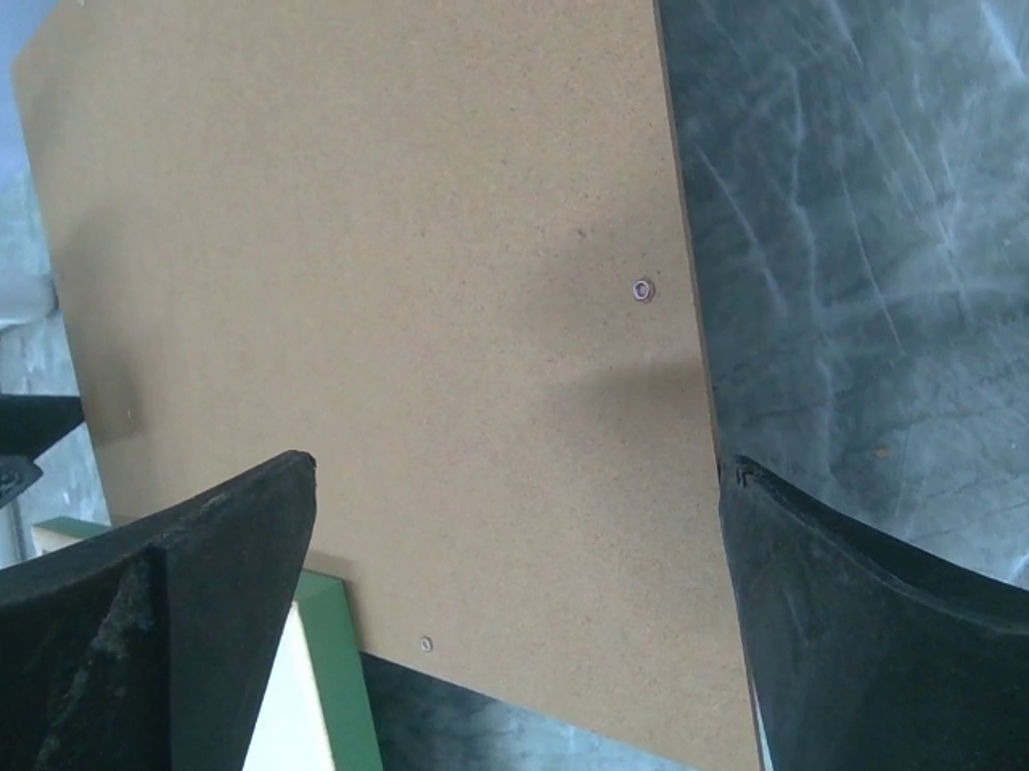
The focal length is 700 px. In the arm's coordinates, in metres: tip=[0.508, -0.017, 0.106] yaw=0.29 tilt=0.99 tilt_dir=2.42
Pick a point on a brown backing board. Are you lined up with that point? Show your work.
Brown backing board: at (357, 183)
Where the gripper would land if it went straight down: (605, 447)
Error right in the picture ≈ -0.090 m
Error up in the picture ≈ 0.076 m
Picture right, in the arm's axes = (cos(yaw), sin(yaw)) = (cos(0.29), sin(0.29)) = (0.958, 0.286)
Picture up, in the arm's axes = (-sin(yaw), cos(yaw)) = (-0.286, 0.958)
Move = error right × picture right + error up × picture up = -0.090 × (0.958, 0.286) + 0.076 × (-0.286, 0.958) = (-0.108, 0.047) m
New position = tip + move = (0.508, -0.017) + (-0.108, 0.047) = (0.400, 0.030) m
Length of the move = √((-0.108)² + 0.047²) = 0.118 m
Lined up (within 0.02 m)? 0.118 ≥ 0.02, so no
